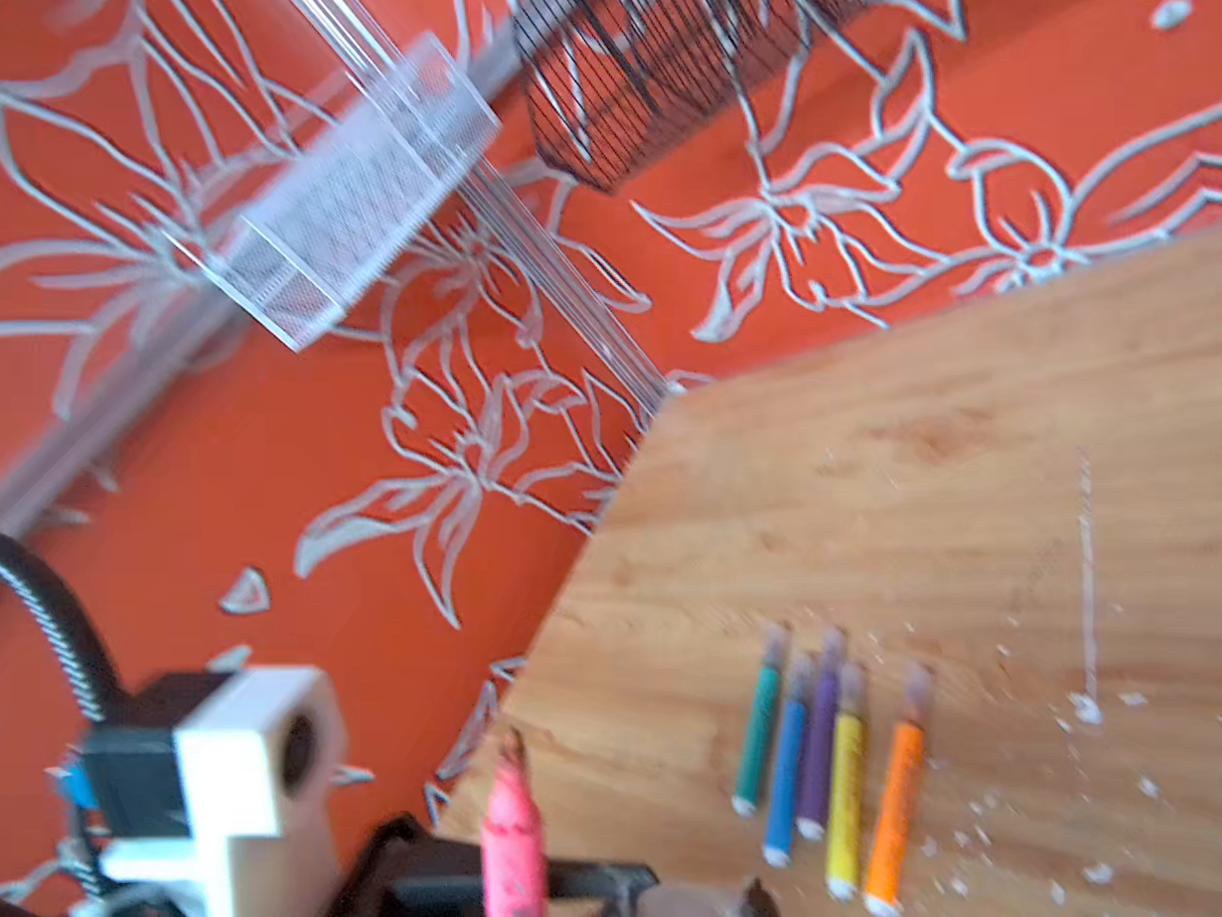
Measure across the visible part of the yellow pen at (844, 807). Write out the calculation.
Actual size: about 13.8 cm
Endpoints: (840, 899), (852, 663)
Size in pixels = sqrt((852 - 840)^2 + (899 - 663)^2) = 236 px
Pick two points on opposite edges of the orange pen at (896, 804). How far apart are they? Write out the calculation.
Actual size: about 14.1 cm
Endpoints: (879, 916), (918, 664)
Size in pixels = sqrt((918 - 879)^2 + (916 - 664)^2) = 255 px
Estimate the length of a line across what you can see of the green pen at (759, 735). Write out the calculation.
Actual size: about 13.7 cm
Endpoints: (742, 816), (783, 625)
Size in pixels = sqrt((783 - 742)^2 + (816 - 625)^2) = 195 px
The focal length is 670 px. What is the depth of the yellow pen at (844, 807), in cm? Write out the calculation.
Distance from the camera = focal length * actual size / size in pixels = 670 * 13.8 / 236 = 39.2 cm
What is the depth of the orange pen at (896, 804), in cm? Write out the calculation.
Distance from the camera = focal length * actual size / size in pixels = 670 * 14.1 / 255 = 37.0 cm
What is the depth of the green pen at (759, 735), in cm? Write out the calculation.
Distance from the camera = focal length * actual size / size in pixels = 670 * 13.7 / 195 = 47.1 cm
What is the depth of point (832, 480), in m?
0.591
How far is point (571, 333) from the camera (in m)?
0.873
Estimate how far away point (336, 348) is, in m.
0.671
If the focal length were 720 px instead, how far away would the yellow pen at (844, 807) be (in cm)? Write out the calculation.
Distance from the camera = focal length * actual size / size in pixels = 720 * 13.8 / 236 = 42.1 cm
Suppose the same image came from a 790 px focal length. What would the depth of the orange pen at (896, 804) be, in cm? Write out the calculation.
Distance from the camera = focal length * actual size / size in pixels = 790 * 14.1 / 255 = 43.7 cm
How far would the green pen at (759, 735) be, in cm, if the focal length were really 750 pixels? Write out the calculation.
Distance from the camera = focal length * actual size / size in pixels = 750 * 13.7 / 195 = 52.7 cm
